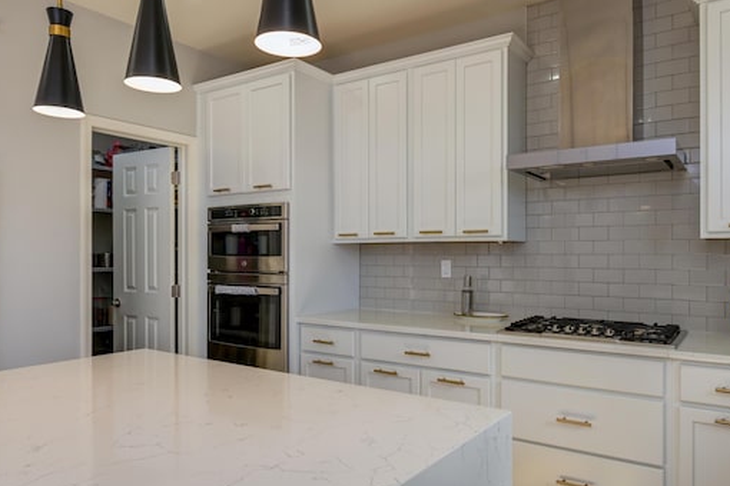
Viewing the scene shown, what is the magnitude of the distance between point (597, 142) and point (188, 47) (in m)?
2.83

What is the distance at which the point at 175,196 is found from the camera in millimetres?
4033

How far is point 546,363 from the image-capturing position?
2.53 m

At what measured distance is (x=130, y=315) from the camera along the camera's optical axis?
429cm

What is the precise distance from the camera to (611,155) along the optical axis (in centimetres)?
248

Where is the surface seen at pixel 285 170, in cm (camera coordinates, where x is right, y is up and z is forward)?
(-49, 45, 353)

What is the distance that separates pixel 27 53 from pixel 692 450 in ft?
12.4

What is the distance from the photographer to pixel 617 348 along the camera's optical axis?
7.65 feet

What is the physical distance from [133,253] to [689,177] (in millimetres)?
3760

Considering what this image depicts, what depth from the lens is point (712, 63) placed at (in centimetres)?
239

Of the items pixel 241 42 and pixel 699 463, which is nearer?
pixel 699 463

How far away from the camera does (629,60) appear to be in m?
2.69

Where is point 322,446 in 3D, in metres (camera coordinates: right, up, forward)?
(-0.09, -0.42, 1.15)

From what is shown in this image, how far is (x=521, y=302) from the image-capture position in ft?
10.8

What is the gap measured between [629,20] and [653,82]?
0.36m

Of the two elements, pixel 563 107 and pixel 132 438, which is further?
pixel 563 107

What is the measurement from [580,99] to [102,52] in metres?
2.79

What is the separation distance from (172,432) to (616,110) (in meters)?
2.46

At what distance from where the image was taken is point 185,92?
156 inches

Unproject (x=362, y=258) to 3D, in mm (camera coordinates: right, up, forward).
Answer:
(-11, -112, 4041)

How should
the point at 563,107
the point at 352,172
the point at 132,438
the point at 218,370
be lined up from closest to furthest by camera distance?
1. the point at 132,438
2. the point at 218,370
3. the point at 563,107
4. the point at 352,172

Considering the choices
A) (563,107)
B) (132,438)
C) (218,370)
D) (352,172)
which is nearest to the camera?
(132,438)
